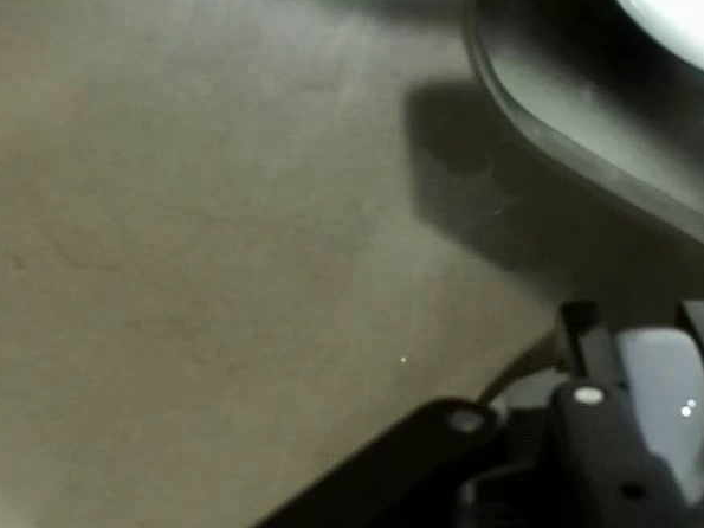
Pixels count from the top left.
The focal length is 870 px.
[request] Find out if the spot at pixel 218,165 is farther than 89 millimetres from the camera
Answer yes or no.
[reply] Yes
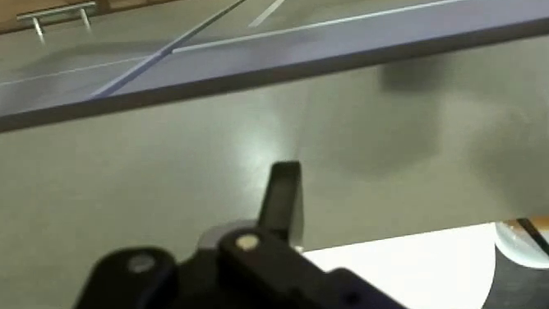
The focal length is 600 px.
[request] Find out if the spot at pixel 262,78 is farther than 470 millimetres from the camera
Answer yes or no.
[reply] No
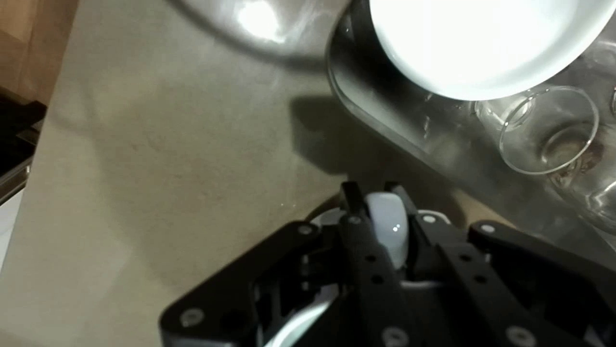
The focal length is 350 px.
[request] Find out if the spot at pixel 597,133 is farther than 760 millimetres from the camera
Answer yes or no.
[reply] No
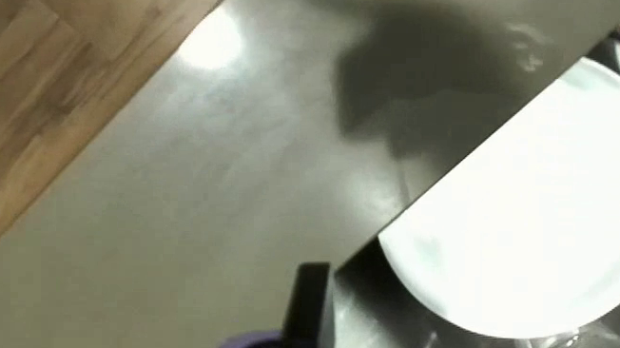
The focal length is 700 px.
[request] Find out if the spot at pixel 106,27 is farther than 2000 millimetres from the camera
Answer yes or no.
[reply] No
